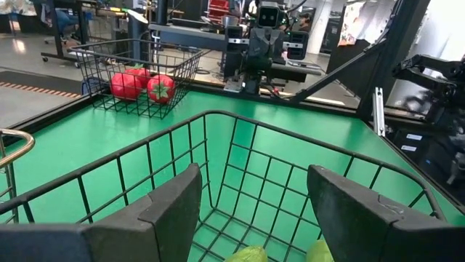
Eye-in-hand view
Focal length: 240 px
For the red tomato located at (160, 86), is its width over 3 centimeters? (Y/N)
Y
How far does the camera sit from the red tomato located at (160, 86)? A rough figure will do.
~57 centimeters
